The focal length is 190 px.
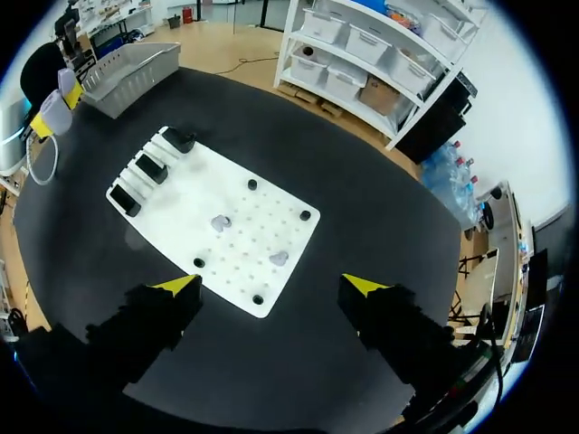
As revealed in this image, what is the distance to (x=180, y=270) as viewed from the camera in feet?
0.680

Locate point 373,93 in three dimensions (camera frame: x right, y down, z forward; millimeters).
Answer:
(788, -969, 1216)

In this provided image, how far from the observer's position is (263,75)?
1537mm

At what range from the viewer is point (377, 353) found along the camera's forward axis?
0.202 m

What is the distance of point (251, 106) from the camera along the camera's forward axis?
12.58 inches

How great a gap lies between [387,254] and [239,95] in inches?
15.61

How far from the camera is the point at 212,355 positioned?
177mm

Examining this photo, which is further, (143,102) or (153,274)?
(143,102)

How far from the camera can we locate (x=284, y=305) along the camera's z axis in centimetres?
21.5

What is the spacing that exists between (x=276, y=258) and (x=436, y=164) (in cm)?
179.3

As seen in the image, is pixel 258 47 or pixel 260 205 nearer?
pixel 260 205

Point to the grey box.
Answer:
(137, 70)

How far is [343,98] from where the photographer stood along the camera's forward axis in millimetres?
1285

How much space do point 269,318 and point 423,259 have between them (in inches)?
11.45

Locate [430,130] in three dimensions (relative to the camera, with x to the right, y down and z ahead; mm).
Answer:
(1261, -665, 1100)

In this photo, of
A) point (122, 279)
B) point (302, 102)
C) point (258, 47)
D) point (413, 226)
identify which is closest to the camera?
point (122, 279)

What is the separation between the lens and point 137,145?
10.06 inches

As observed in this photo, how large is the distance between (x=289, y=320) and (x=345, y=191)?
0.205 metres
